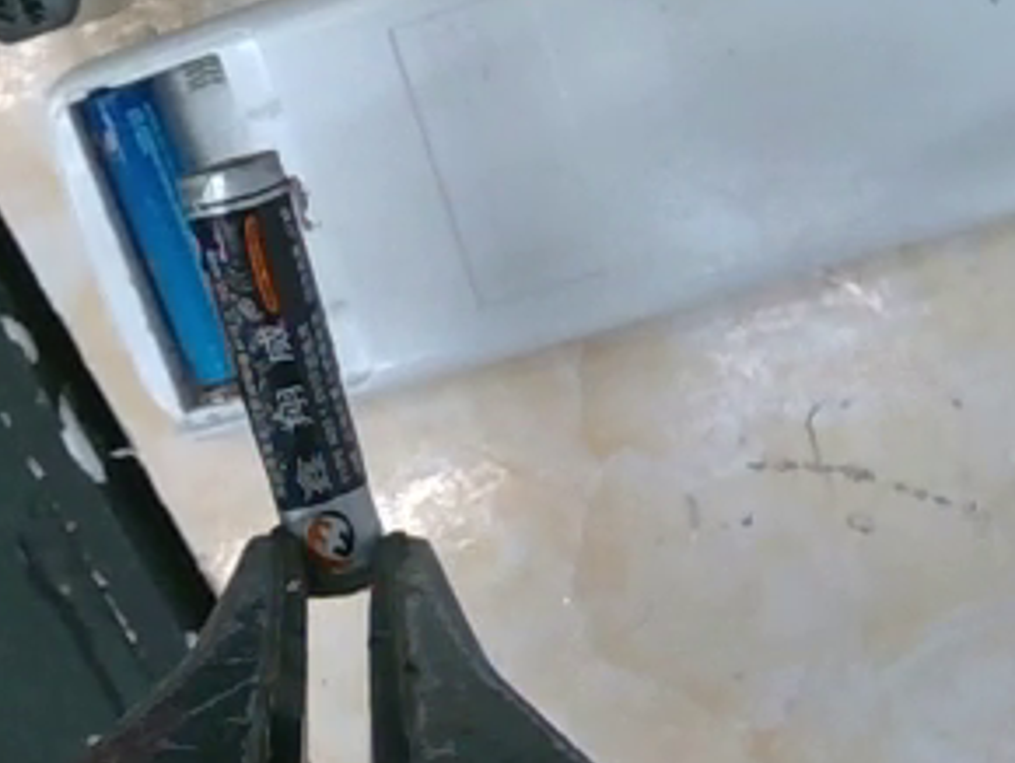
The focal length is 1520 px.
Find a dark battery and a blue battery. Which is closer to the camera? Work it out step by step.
Dark battery: pixel (243, 194), depth ~ 13.5 cm
Blue battery: pixel (127, 134), depth ~ 19.9 cm
Comparison: 13.5 < 19.9
Closer: dark battery
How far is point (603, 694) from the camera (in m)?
0.232
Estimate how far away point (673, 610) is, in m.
0.227
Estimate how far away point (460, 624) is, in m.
0.116
